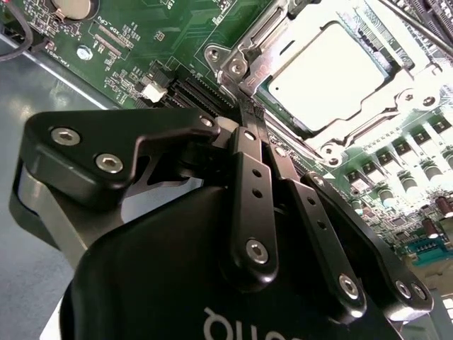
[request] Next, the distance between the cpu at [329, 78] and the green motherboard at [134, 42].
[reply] It comes to 9.9 centimetres.
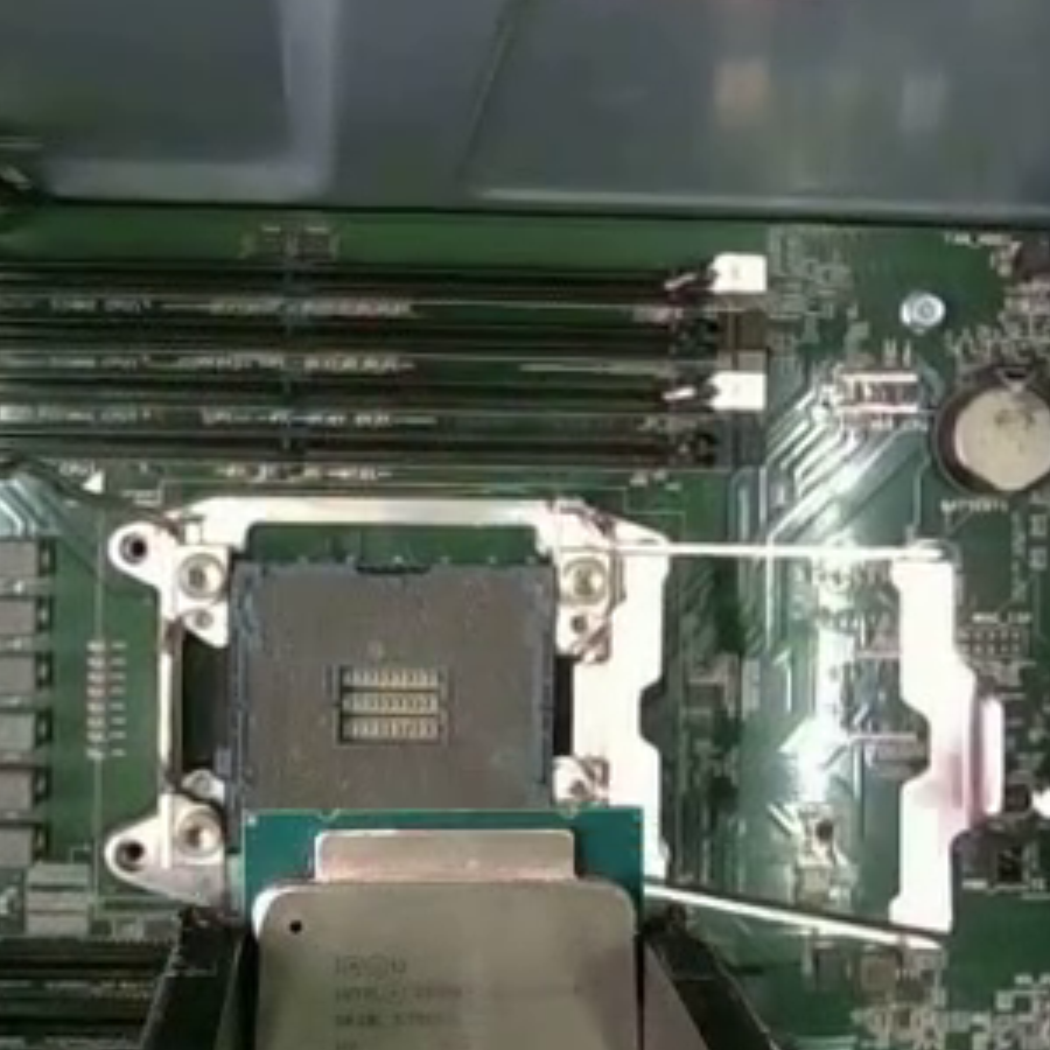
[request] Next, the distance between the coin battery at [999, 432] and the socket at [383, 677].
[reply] It comes to 12.3 centimetres.
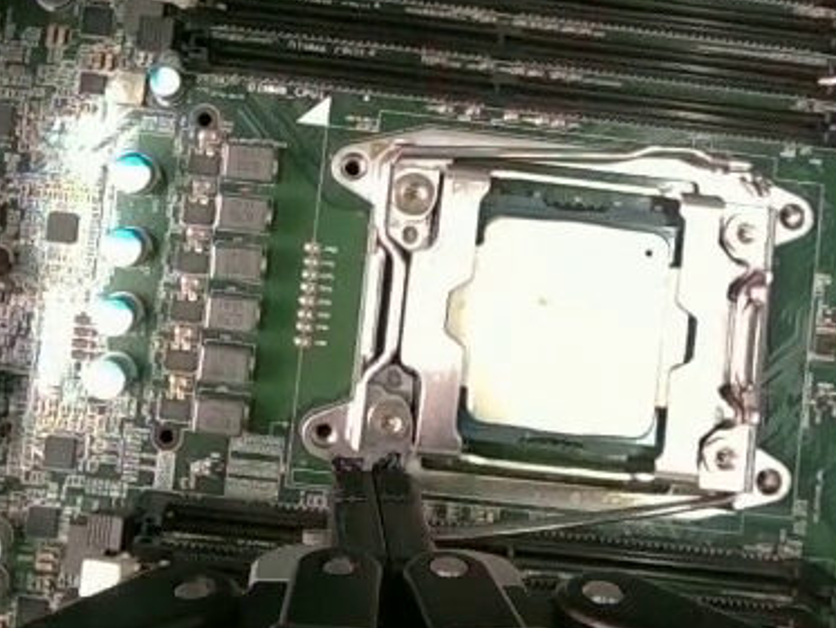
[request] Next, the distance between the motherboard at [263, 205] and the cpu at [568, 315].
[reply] It comes to 6.6 centimetres.
